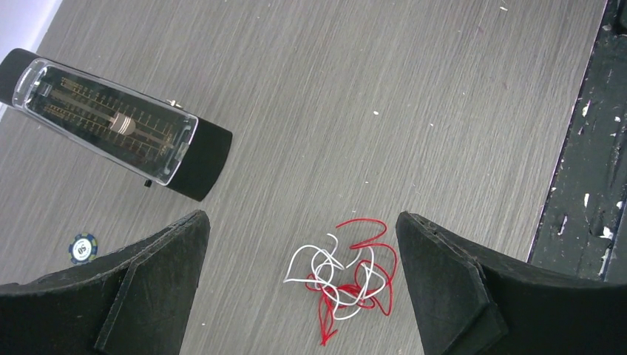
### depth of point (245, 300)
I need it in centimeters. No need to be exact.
35 cm.

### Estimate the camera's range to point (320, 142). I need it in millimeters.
369 mm.

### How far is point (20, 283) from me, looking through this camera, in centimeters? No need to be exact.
41 cm.

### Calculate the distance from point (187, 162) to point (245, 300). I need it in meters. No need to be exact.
0.16 m.

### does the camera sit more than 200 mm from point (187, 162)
Yes.

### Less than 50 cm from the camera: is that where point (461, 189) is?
Yes.

